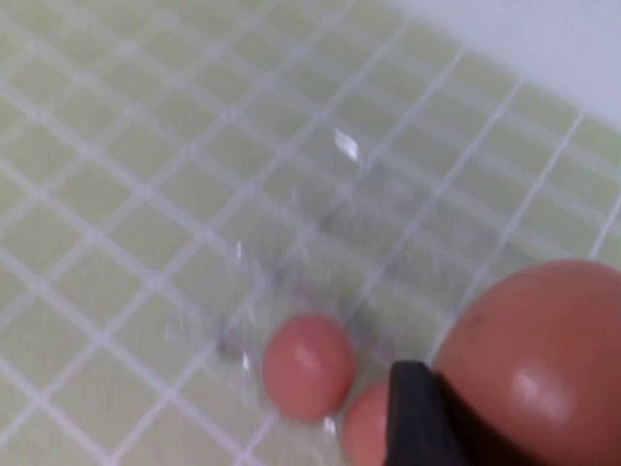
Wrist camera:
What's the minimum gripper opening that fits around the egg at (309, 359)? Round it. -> My estimate is 4cm.
